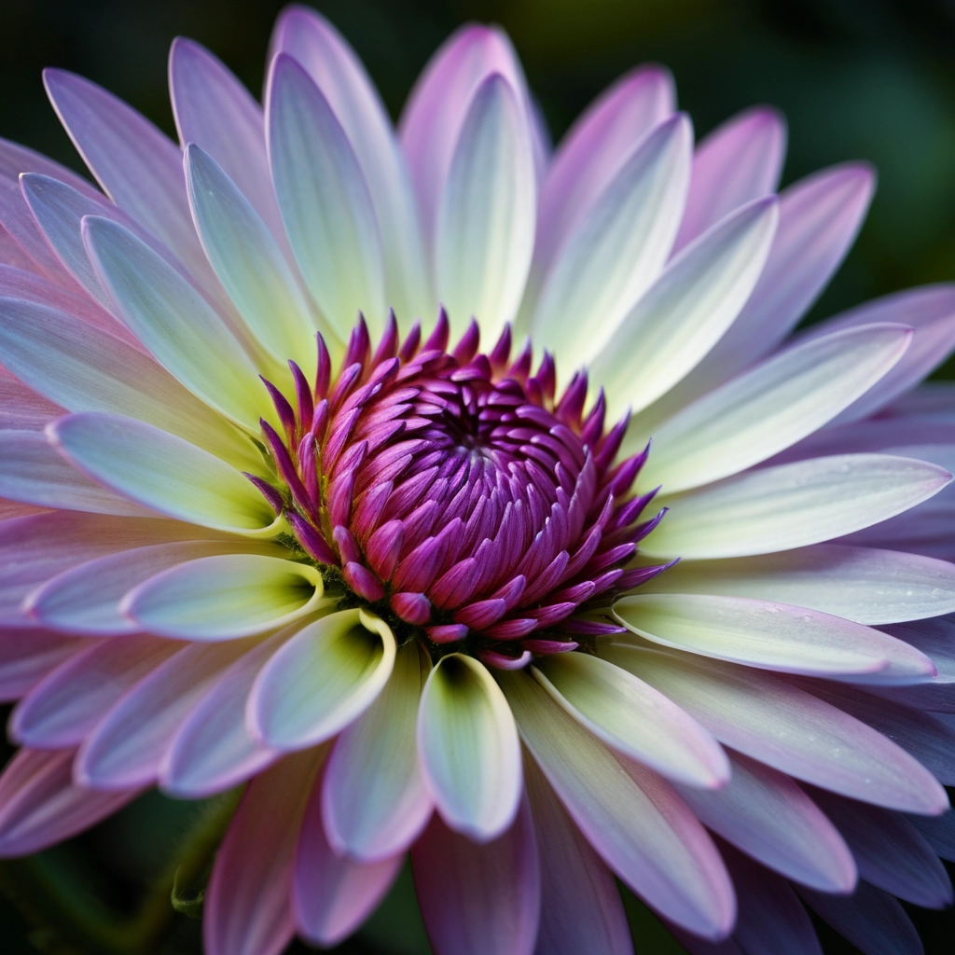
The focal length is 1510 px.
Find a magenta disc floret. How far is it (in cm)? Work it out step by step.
Position in the image: (460, 491)
Edge pixels: (268, 383), (631, 587)
Apparent size = √((631 - 268)² + (587 - 383)²) = 416 px
True size ≈ 2.8 cm
Distance from the camera = focal length · true size / apparent size = 1510 · 2.8 / 416 = 10.2 cm
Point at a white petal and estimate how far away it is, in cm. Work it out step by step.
Position in the image: (787, 727)
Edge pixels: (603, 647), (945, 802)
Apparent size = √((945 - 603)² + (802 - 647)²) = 375 px
True size ≈ 2.3 cm
Distance from the camera = focal length · true size / apparent size = 1510 · 2.3 / 375 = 9.3 cm
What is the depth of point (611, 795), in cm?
9.0
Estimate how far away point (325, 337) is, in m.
0.114
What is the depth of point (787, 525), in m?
0.105
